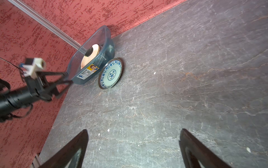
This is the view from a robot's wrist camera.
### How far is it from the fingertips to the teal-patterned plate @ (111, 73)? Use cm.
Roughly 37.3 cm

